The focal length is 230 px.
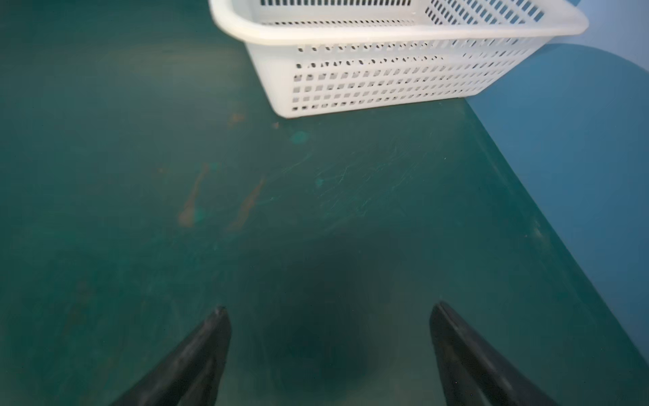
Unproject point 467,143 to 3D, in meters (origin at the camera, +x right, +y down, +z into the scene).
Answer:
(0.168, -0.049, 0.268)

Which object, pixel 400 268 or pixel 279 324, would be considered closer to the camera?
pixel 279 324

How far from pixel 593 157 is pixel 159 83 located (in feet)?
1.427

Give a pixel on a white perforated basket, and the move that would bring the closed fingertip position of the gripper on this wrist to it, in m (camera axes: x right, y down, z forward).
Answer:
[386,80], offset (0.060, -0.149, 0.127)

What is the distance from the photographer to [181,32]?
0.971ft

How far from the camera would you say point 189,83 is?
0.254m

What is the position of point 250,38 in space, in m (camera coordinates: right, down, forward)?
(-0.047, -0.087, 0.141)

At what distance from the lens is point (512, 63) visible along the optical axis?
24.9 cm

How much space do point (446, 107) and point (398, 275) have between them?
221 mm

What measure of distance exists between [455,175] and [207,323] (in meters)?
0.250

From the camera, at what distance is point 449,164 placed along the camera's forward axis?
24.9 centimetres

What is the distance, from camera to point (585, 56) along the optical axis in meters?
0.212

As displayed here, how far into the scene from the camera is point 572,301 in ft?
0.636

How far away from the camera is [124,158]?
0.200 metres

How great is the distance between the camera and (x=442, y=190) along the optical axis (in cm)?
23.1

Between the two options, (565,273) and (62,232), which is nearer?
(62,232)

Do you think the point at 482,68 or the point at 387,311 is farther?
the point at 482,68

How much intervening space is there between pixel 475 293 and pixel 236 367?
18.5 centimetres
